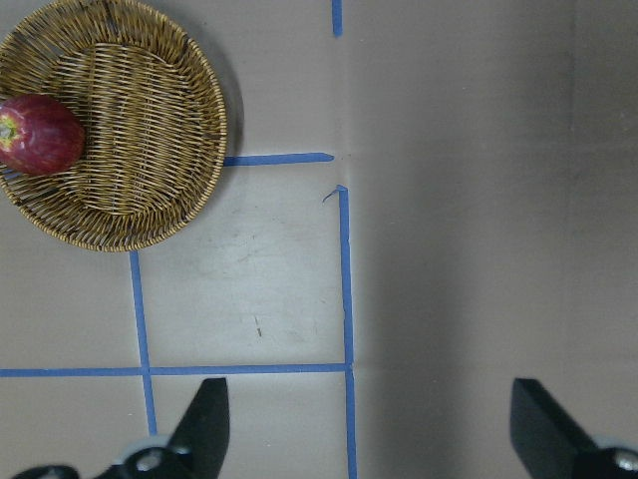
<question>Let me check the distance from the spot at <554, 101> to the spot at <490, 177>. In inches, please. Format: JSON</question>
<answer>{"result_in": 3.8}</answer>
<question>Estimate the camera's range to the spot at <226, 309>. In inches, please. Format: JSON</question>
<answer>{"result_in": 20.6}</answer>
<question>Measure how much further back the spot at <327, 425> is relative to the spot at <554, 101>. In inches, please. Format: JSON</question>
<answer>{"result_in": 3.0}</answer>
<question>The spot at <9, 217> from the spot at <327, 425>, distance (inches)? Format: JSON</question>
<answer>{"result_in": 16.9}</answer>
<question>Depth to the spot at <124, 244>, please. In inches, please. Format: JSON</question>
<answer>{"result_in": 19.0}</answer>
